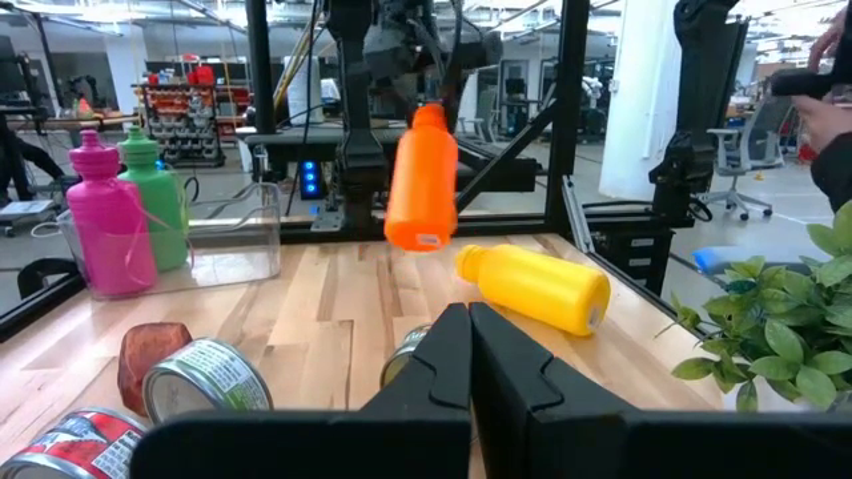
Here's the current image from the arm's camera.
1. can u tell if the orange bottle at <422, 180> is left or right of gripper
Aligning the TCP with the orange bottle at <422, 180> requires a shift to the left.
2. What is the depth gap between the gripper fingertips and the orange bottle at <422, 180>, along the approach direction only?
The forward offset of the orange bottle at <422, 180> from the gripper's fingertips along the tool axis is 368 mm.
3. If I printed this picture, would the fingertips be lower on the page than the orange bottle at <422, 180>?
Yes.
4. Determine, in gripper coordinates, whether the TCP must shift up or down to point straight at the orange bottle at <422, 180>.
In the gripper's own frame, pointing straight at the orange bottle at <422, 180> requires the gripper to move down.
